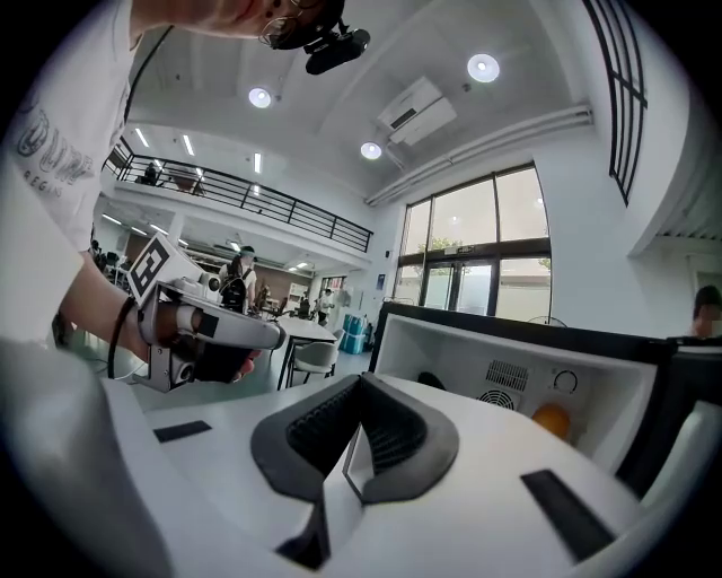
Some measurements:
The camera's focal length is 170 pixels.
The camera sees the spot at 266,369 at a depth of 206 cm.
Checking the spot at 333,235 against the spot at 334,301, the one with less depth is the spot at 333,235.
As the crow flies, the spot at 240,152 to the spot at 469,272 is 595 cm.
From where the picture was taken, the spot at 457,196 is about 343 cm away.
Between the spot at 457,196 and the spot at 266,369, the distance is 504 cm.
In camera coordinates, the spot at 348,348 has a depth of 374 cm.
